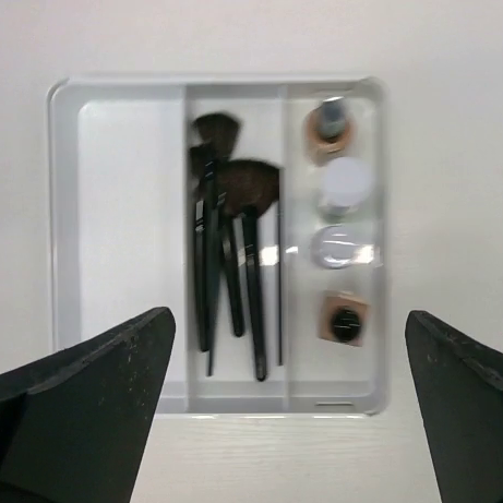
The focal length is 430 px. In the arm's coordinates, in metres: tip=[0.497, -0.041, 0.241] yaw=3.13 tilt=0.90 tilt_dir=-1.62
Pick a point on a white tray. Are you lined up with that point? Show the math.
White tray: pixel (119, 130)
Spot straight below the gripper: (290, 293)
Error right in the image ≈ -0.148 m
Error up in the image ≈ 0.140 m
Image right, in the arm's axes = (cos(yaw), sin(yaw)) = (cos(3.13), sin(3.13)) = (-1.000, 0.012)
Image up, in the arm's axes = (-sin(yaw), cos(yaw)) = (-0.012, -1.000)
Move = error right × image right + error up × image up = -0.148 × (-1.000, 0.012) + 0.140 × (-0.012, -1.000) = (0.146, -0.142) m
Target = tip + move = (0.497, -0.041) + (0.146, -0.142) = (0.643, -0.183) m
Distance to move = √(0.146² + (-0.142)²) = 0.204 m
Lined up (within 0.02 m)? 0.204 ≥ 0.02, so no
